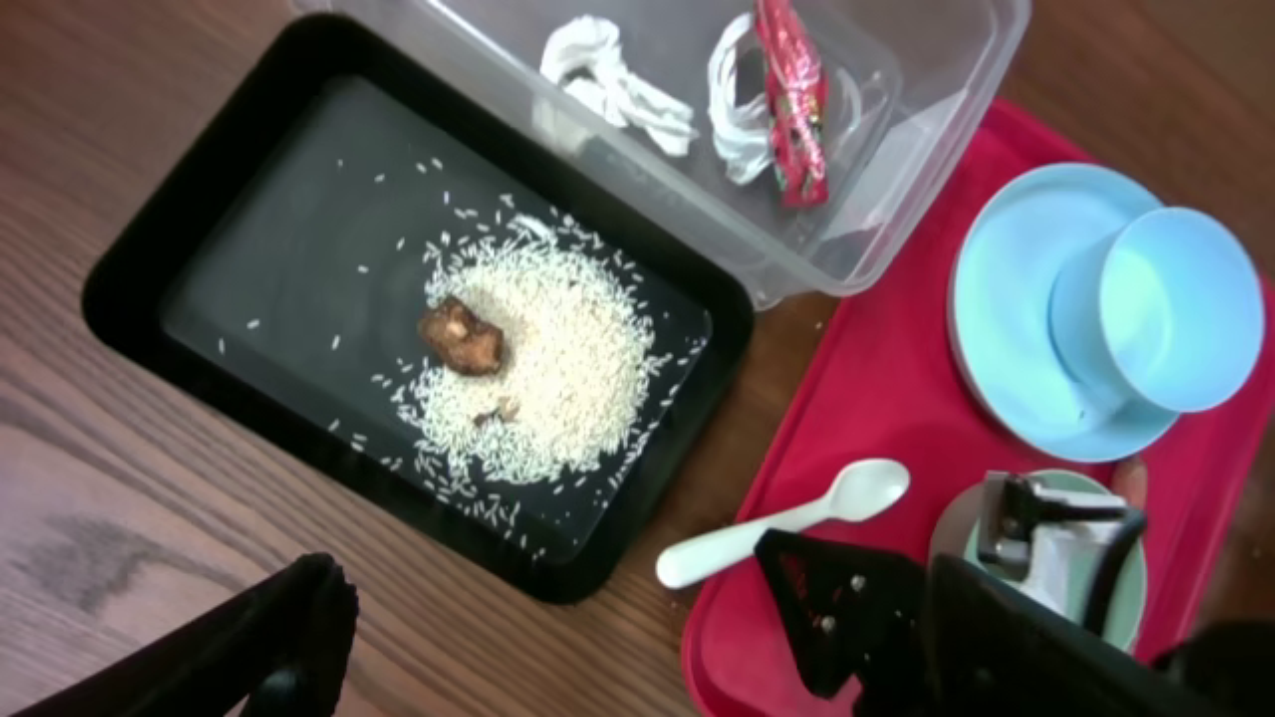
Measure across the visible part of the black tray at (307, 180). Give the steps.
Real size ≈ 27.4 cm
Edge pixels: (188, 154), (670, 477)
Apparent size = √((670 - 188)² + (477 - 154)²) = 580 px
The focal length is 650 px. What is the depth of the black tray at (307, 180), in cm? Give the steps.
Distance = focal length × real size / apparent size = 650 × 27.4 / 580 = 30.7 cm
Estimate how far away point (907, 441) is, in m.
0.388
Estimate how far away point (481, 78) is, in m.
0.294
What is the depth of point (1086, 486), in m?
0.361
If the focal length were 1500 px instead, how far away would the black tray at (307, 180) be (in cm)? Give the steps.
Distance = focal length × real size / apparent size = 1500 × 27.4 / 580 = 70.9 cm
